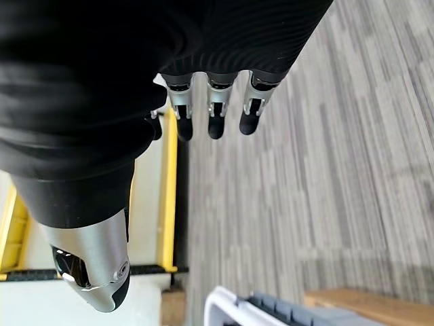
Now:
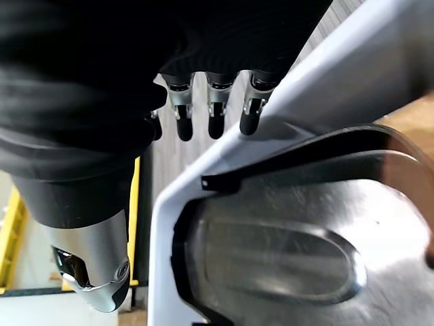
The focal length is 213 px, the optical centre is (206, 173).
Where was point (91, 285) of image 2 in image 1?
on the gripper
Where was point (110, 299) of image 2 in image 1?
on the gripper
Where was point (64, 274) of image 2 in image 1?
on the gripper
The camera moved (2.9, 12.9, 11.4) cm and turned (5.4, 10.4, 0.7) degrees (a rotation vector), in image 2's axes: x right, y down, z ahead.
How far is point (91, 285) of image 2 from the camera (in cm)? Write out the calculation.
Match in image 1: it moves with the camera, so can't triangulate
Estimated depth ≈ 8.6 cm
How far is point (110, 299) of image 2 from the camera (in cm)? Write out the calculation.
Match in image 1: it moves with the camera, so can't triangulate
Estimated depth ≈ 9.5 cm
